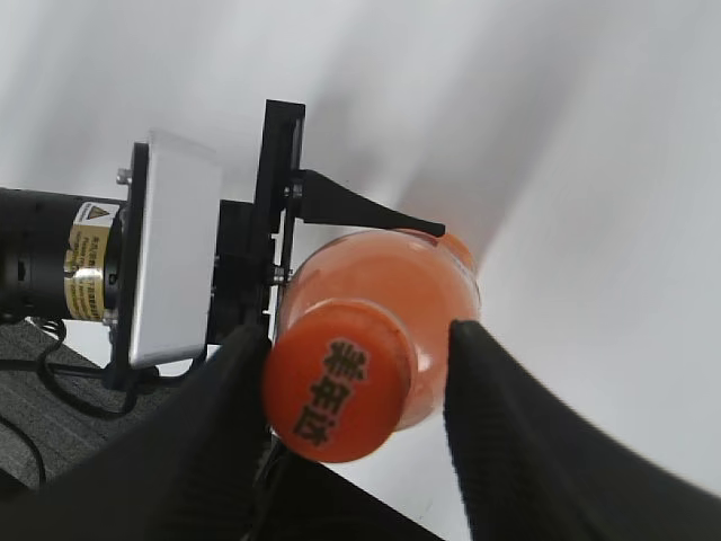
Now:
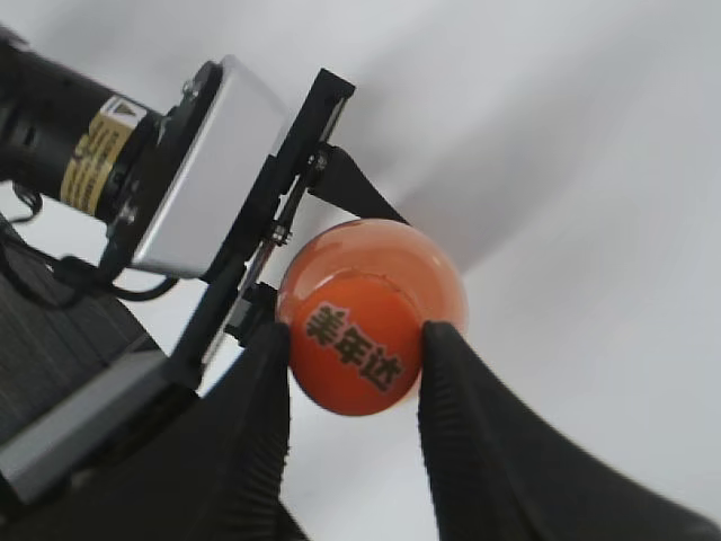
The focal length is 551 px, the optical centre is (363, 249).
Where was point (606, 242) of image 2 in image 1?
[628, 154]
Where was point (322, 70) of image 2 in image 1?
[268, 101]
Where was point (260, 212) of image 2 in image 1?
[250, 262]
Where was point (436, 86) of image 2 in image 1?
[397, 65]
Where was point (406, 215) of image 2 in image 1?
[414, 203]
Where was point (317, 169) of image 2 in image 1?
[295, 198]
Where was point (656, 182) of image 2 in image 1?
[657, 72]
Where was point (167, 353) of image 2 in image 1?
hidden
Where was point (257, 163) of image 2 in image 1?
[212, 224]
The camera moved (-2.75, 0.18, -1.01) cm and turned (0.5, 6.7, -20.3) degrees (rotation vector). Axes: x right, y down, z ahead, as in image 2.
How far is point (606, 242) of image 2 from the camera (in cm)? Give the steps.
In image 1: (628, 154)
Lens distortion: small
Corrected for the turn = (628, 154) rotated by (-0.5, -6.7, 20.3) degrees = (568, 245)
Disparity in x = 568 - 606 = -38 px
Pixels from centre = 568 - 363 = 205 px
Depth = (focal length * move right - pixels from centre * move ahead) / disparity = (551 * (-2.75) - 205 * (-1.01)) / (-38) = (-1515.25 - (-207.05)) / (-38) = -1308.2 / (-38) = 34.4 cm
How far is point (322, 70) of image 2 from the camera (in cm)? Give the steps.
In image 1: (268, 101)
Lens distortion: small
Corrected for the turn = (268, 101) rotated by (-0.5, -6.7, 20.3) degrees = (260, 67)
Disparity in x = 260 - 322 = -62 px
Pixels from centre = 260 - 363 = -103 px
Depth = (focal length * move right - pixels from centre * move ahead) / disparity = (551 * (-2.75) - (-103) * (-1.01)) / (-62) = (-1515.25 - 104.03) / (-62) = -1619.28 / (-62) = 26.1 cm
